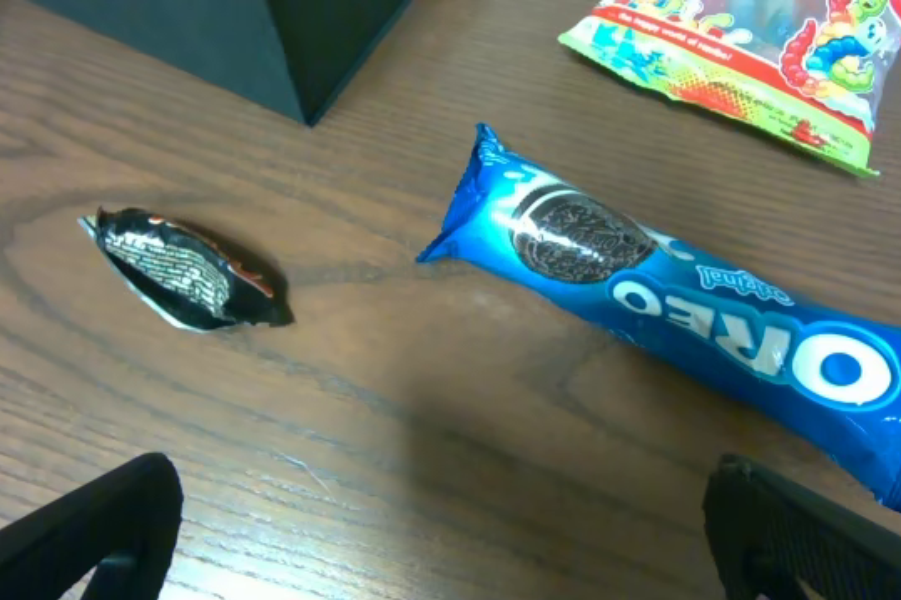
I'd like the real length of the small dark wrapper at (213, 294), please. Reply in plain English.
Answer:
Tip to tip, the small dark wrapper at (213, 294) measures about 7.7 cm.
